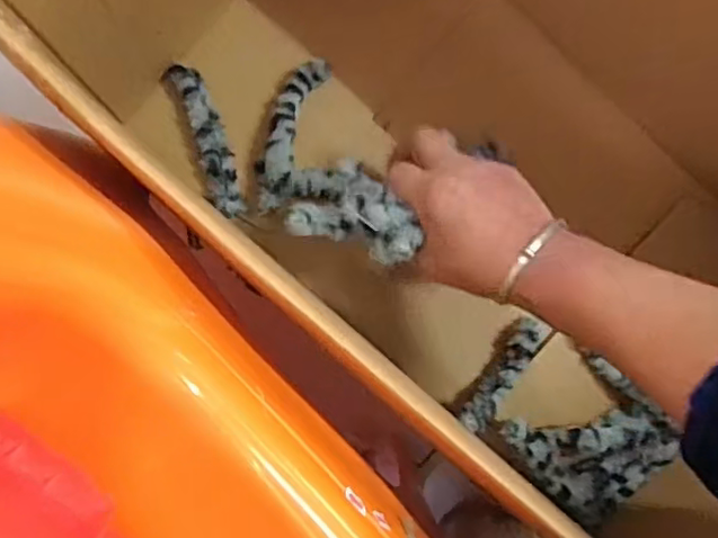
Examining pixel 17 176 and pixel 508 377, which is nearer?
pixel 17 176

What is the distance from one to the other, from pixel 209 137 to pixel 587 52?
11.53 inches

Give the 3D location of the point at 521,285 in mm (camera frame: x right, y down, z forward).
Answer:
(94, 13, 430)

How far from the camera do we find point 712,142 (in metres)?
0.56

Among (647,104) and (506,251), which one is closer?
(506,251)

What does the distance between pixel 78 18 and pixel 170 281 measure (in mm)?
165

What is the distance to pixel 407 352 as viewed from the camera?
22.68 inches

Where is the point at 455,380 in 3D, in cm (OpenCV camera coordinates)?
(7.8, 9.9, 59.4)

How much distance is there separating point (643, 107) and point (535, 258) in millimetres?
215

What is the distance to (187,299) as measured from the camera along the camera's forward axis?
0.921 ft

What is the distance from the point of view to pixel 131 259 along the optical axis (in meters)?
0.25

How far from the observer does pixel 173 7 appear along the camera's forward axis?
47.8 centimetres

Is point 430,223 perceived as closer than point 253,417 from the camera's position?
No

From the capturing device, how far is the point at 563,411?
0.61m

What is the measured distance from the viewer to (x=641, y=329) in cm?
38.2

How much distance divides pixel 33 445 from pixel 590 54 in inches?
19.40

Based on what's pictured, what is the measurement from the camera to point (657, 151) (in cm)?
58.4

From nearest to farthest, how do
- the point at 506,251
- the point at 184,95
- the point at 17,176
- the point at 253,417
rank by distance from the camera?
the point at 17,176, the point at 253,417, the point at 506,251, the point at 184,95

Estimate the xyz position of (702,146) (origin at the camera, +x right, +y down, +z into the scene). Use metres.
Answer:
(0.250, -0.086, 0.564)

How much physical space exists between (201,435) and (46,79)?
14.9 centimetres

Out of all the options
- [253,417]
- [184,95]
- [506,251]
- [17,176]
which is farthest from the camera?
[184,95]

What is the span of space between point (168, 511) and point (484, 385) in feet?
1.23

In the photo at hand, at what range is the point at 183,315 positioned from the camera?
265mm
